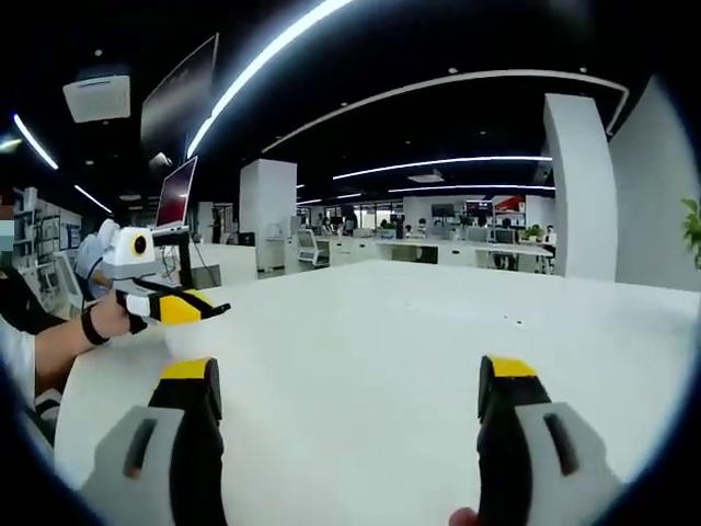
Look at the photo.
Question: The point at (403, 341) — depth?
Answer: ~30.8cm

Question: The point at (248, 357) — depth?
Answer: ~25.5cm

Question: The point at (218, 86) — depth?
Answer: ~186.4cm

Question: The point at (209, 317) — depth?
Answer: ~20.1cm

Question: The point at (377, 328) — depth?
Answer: ~35.8cm

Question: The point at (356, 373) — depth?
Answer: ~23.4cm

